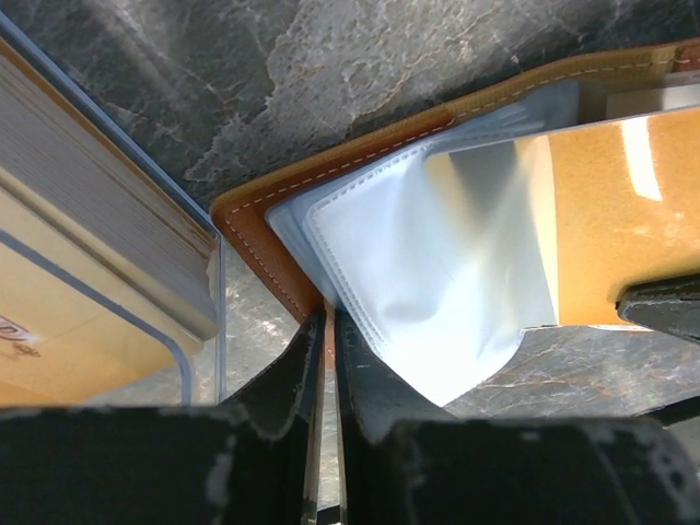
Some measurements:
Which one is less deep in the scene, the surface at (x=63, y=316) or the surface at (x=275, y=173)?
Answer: the surface at (x=63, y=316)
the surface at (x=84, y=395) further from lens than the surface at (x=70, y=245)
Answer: yep
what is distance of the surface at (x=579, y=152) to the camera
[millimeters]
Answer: approx. 100 mm
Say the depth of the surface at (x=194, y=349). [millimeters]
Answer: approx. 95 mm
